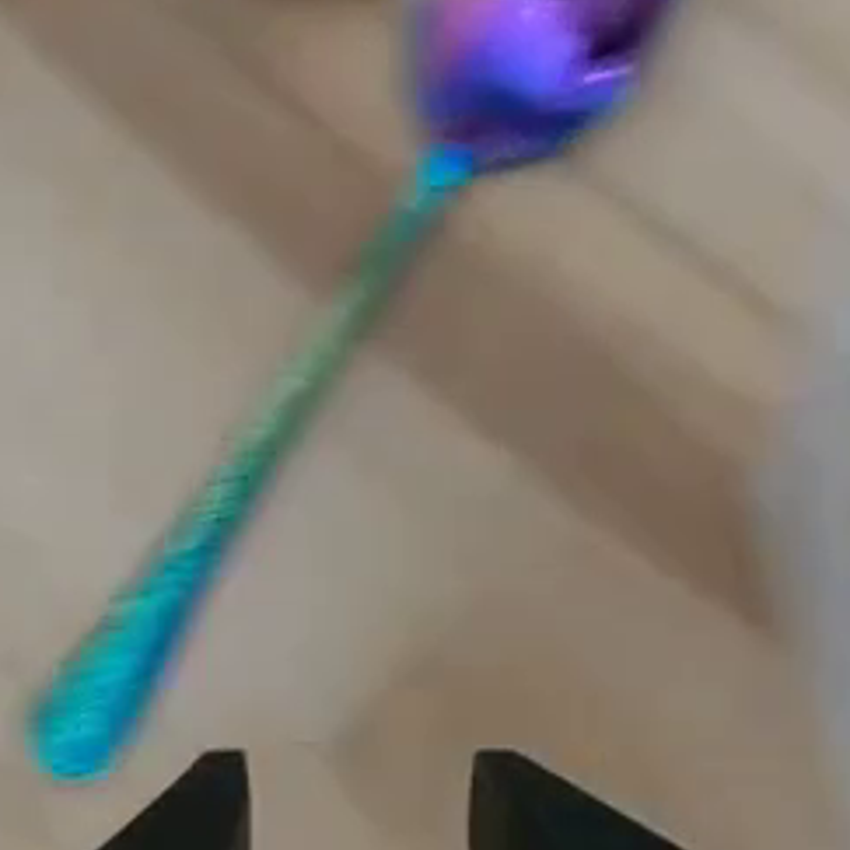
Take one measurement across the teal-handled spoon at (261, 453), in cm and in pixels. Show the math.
True span: about 14.6 cm
Opposite edges: (49, 771), (463, 151)
Apparent span = sqrt((463 - 49)^2 + (771 - 151)^2) = 746 px
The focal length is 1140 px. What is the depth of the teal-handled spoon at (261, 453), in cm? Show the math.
Depth = focal length * true span / apparent span = 1140 * 14.6 / 746 = 22.3 cm
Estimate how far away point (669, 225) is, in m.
0.210
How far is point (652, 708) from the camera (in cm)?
20.9
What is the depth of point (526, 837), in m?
0.089
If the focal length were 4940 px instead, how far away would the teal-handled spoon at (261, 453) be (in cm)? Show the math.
Depth = focal length * true span / apparent span = 4940 * 14.6 / 746 = 96.7 cm
